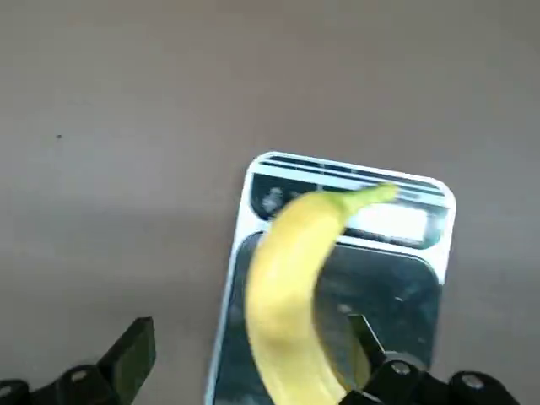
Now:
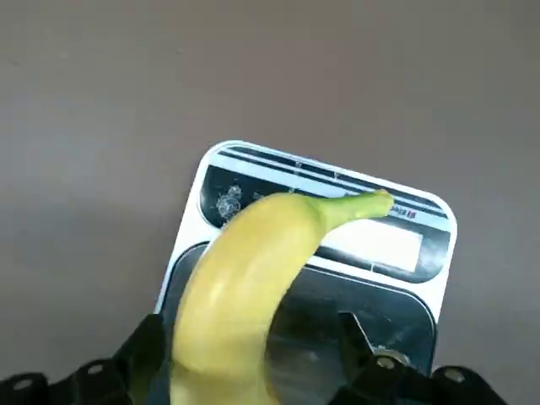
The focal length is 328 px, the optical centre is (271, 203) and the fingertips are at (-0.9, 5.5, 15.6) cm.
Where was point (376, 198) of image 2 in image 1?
[384, 189]
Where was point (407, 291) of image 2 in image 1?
[416, 256]
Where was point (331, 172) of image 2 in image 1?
[349, 169]
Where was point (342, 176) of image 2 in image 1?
[358, 171]
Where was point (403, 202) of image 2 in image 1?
[408, 187]
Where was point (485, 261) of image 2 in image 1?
[482, 228]
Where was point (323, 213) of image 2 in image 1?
[344, 204]
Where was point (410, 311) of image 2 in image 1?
[419, 271]
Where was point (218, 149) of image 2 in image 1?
[260, 160]
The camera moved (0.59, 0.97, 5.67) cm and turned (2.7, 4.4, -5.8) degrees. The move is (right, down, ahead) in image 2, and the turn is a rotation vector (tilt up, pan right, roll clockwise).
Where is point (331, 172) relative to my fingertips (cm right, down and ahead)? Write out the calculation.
Same point in image 1: (349, 169)
Lens distortion: small
With the camera's turn undone = (349, 169) rotated by (-2.7, -4.4, 5.8) degrees = (325, 192)
Shift in y = 192 - 172 = 20 px
Pixels from centre = 192 - 203 = -11 px
Depth = (focal length · move down - pixels from centre · move ahead) / shift = (328 · 0.97 - (-11) · 5.67) / 20 = (318.16 - (-62.37)) / 20 = 380.53 / 20 = 19.0 cm
Right of the camera = (x - centre x) · depth / focal length = (331 - 271) · 19.0 / 328 = 3.5 cm
Down from the camera = (y - centre y) · depth / focal length = (172 - 203) · 19.0 / 328 = -1.8 cm
Offset = (right, down, depth) - fingertips = (3.5, -1.8, 19.0) - (-0.9, 5.5, 15.6) = (4.4, -7.3, 3.4) cm
Between the fingers? no
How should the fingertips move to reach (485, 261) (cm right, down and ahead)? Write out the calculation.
Same point in image 1: (482, 228)
Lens distortion: small
With the camera's turn undone = (482, 228) rotated by (-2.7, -4.4, 5.8) degrees = (445, 261)
Shift in x = 445 - 485 = -40 px
Pixels from centre = 445 - 271 = 174 px
Depth = (focal length · move right - pixels from centre · move ahead) / shift = (328 · 0.59 - 174 · 5.67) / (-40) = (193.52 - 986.58) / (-40) = -793.06 / (-40) = 19.8 cm
Right of the camera ≈ 13.1 cm
Down from the camera ≈ 3.5 cm
Offset = (right, down, depth) - fingertips = (13.1, 3.5, 19.8) - (-0.9, 5.5, 15.6) = (14.0, -2.0, 4.2) cm
Between the fingers? no
